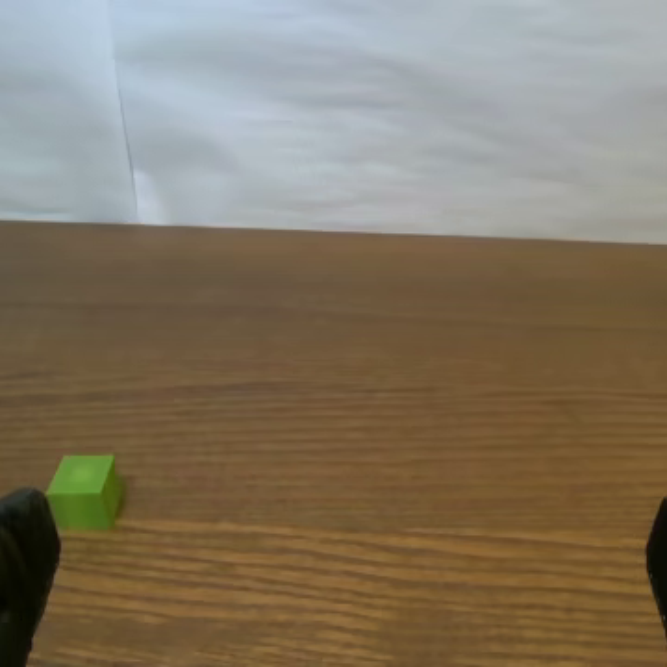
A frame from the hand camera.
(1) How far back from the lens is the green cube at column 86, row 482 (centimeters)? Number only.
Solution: 30.3
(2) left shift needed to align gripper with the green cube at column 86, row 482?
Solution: Yes.
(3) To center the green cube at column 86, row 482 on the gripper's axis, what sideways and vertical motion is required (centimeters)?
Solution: left: 13.5; down: 13.3
